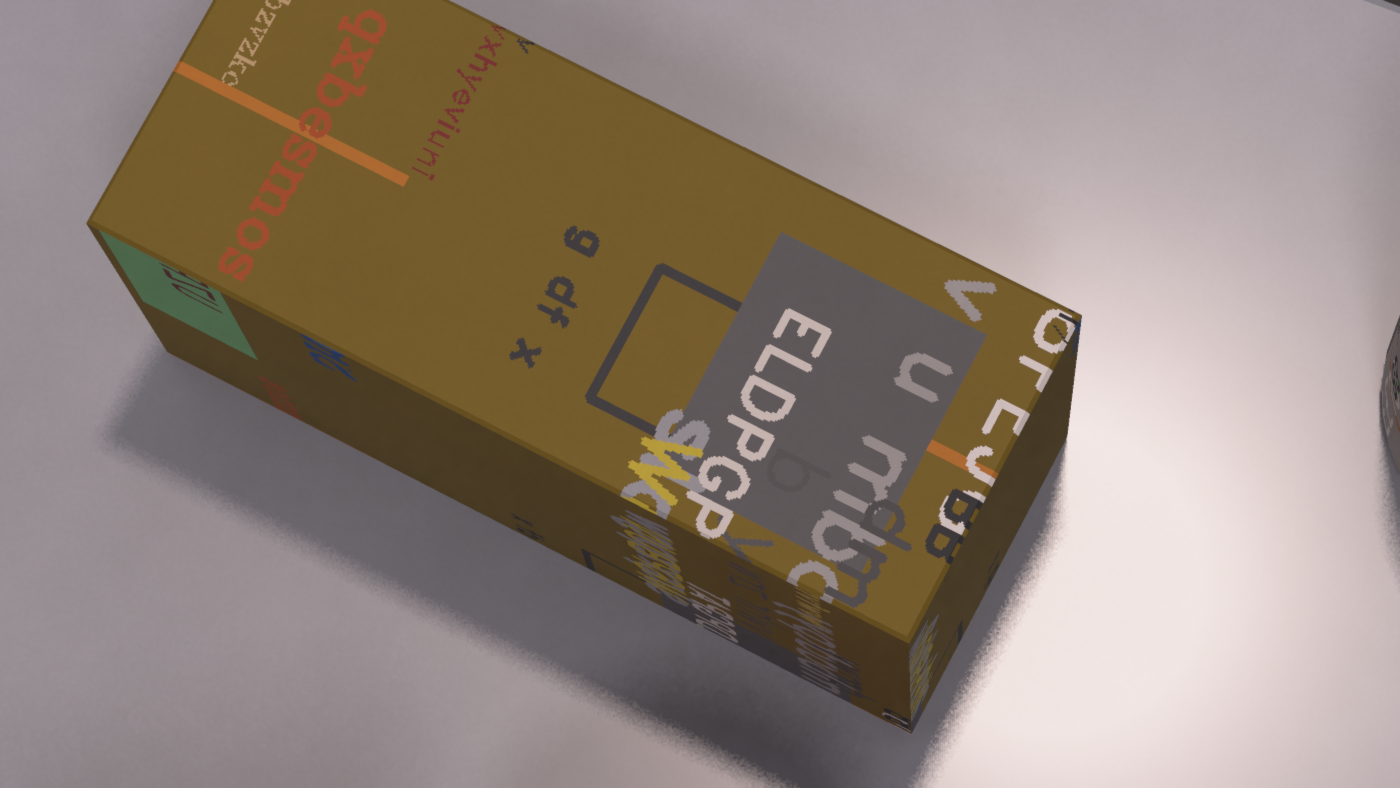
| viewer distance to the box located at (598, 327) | 83.9 centimetres |
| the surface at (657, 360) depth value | 83.7 centimetres |
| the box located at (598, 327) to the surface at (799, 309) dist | 3.4 centimetres |
